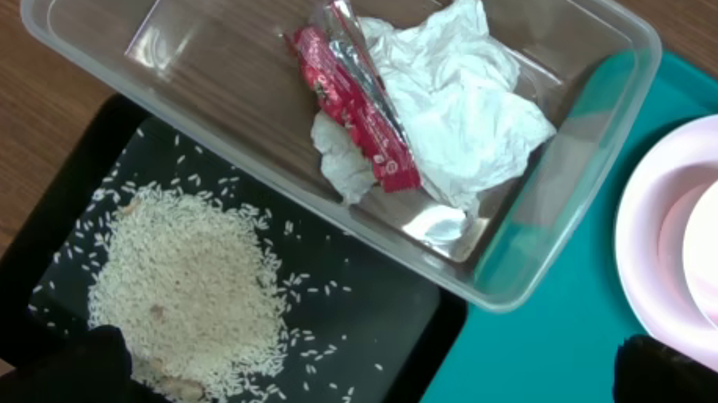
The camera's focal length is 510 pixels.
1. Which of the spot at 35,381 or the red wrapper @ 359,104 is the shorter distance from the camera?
spot at 35,381
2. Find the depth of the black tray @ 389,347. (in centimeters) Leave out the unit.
36.6
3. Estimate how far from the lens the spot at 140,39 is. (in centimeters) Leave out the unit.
36.1
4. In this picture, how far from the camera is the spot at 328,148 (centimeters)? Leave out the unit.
35.3
